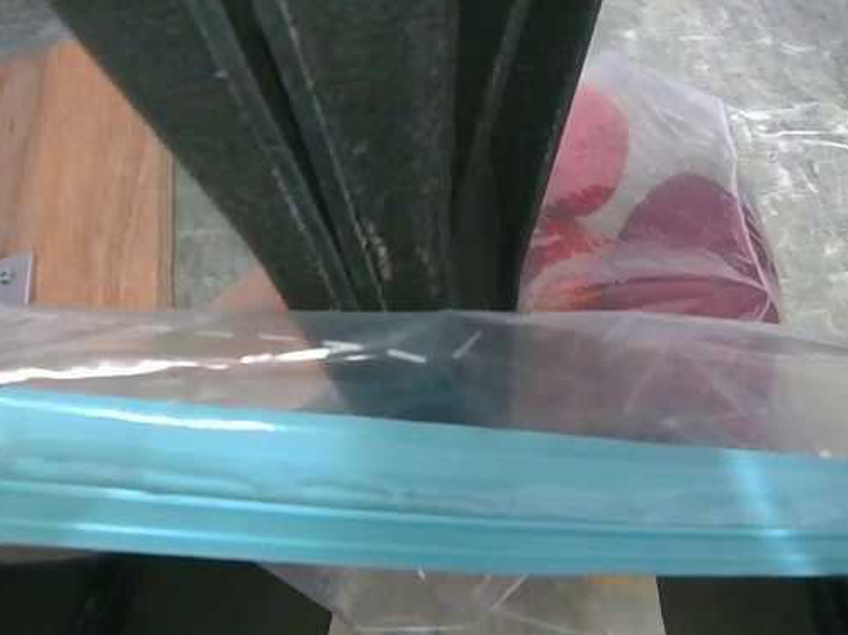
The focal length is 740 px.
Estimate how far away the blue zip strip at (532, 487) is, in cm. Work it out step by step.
Real span ≈ 1.0 cm
Endpoints: (531, 573), (534, 432)
Apparent span = √((534 − 531)² + (573 − 432)²) = 141 px
Depth = focal length × real span ÷ apparent span = 740 × 1.0 ÷ 141 = 5.2 cm
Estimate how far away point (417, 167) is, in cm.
6.1
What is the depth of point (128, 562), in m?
0.06
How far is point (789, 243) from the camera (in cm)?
30.3
